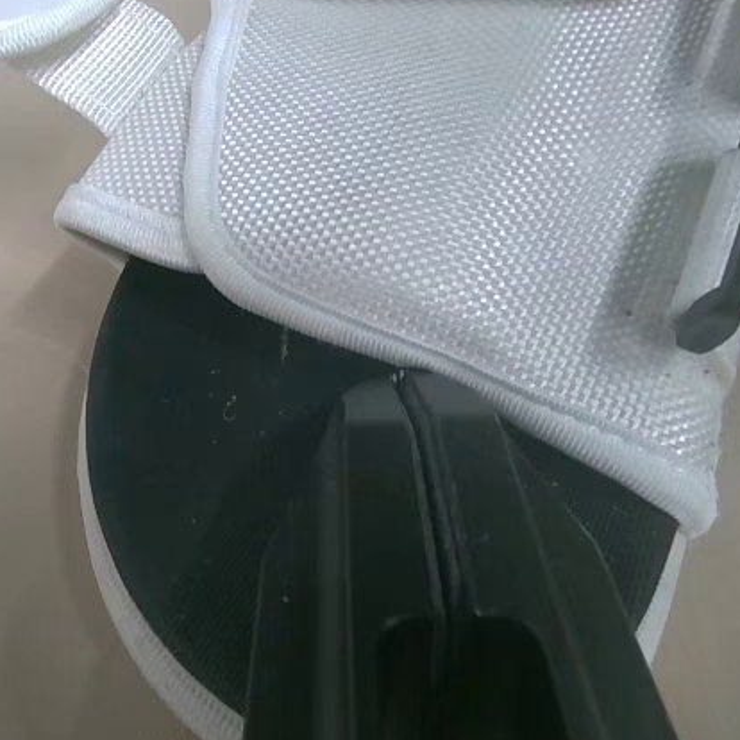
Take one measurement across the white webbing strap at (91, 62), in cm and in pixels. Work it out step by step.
Physical size ≈ 2.4 cm
Opposite edges: (60, 99), (143, 3)
Size in the image = √((143 - 60)² + (99 - 3)²) = 127 px
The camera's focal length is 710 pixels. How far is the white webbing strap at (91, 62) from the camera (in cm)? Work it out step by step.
Distance = focal length × physical size / size in the image = 710 × 2.4 / 127 = 13.4 cm
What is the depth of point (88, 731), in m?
0.088
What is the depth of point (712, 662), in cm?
9.1
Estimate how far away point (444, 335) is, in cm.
9.1
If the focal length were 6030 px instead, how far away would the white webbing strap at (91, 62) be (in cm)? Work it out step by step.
Distance = focal length × physical size / size in the image = 6030 × 2.4 / 127 = 114.0 cm
